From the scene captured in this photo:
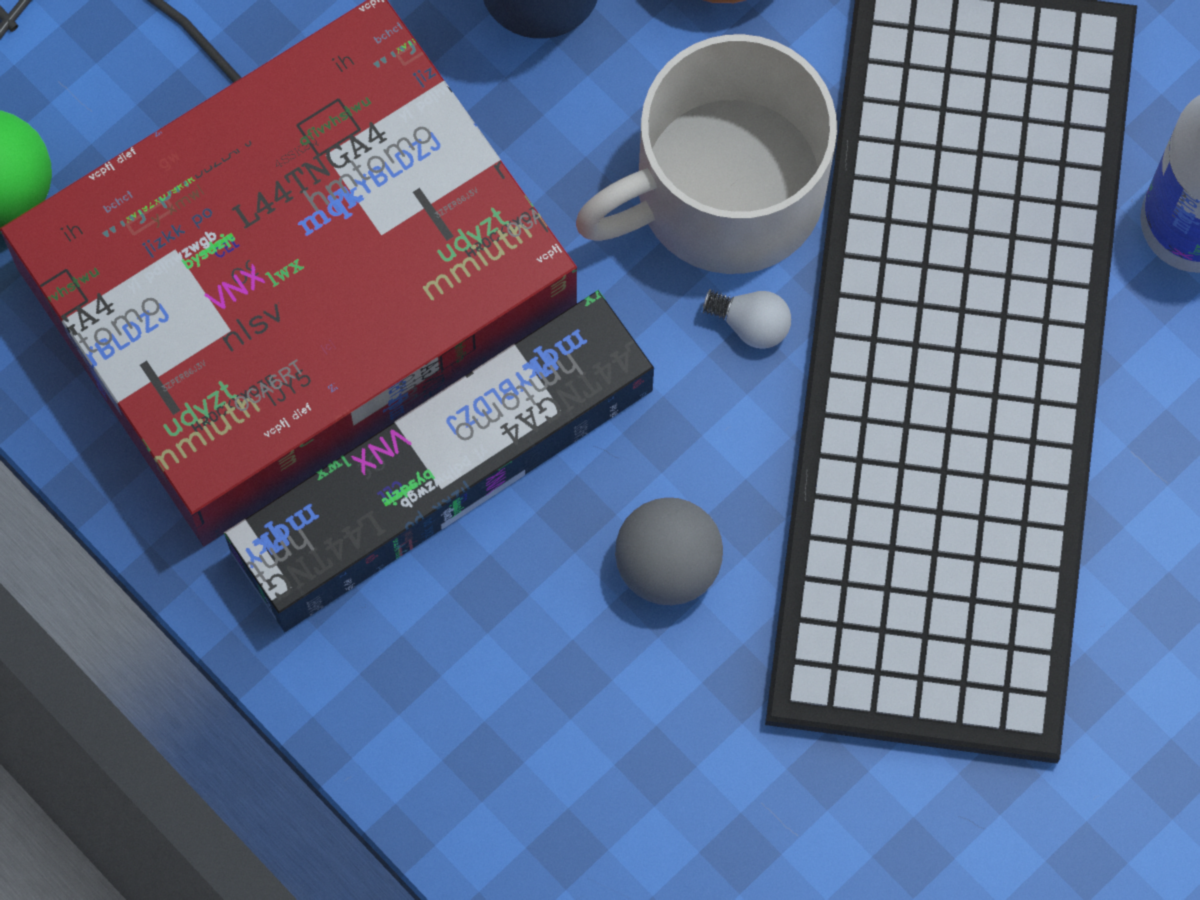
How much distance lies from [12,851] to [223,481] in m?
0.937

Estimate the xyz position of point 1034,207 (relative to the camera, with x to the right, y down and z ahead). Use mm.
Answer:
(198, -110, 1761)

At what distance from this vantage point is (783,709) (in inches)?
66.97

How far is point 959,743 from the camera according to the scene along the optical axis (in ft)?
5.573

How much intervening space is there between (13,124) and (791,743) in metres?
0.444

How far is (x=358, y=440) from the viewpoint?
173.6cm

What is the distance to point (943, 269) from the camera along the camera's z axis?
175.6cm

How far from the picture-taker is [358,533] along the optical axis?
169.6 cm

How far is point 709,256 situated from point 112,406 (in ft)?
0.907

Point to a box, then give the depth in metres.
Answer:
[440,460], 1.705 metres

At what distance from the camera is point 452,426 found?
1.709 m

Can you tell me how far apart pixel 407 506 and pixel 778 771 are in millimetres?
201

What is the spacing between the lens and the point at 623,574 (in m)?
1.702

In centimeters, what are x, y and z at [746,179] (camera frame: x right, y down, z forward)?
(6.7, -12.4, 177.8)

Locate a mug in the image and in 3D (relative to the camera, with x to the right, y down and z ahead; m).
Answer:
(727, 157), at (0.059, -0.135, 1.781)

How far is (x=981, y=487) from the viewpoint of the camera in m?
1.726
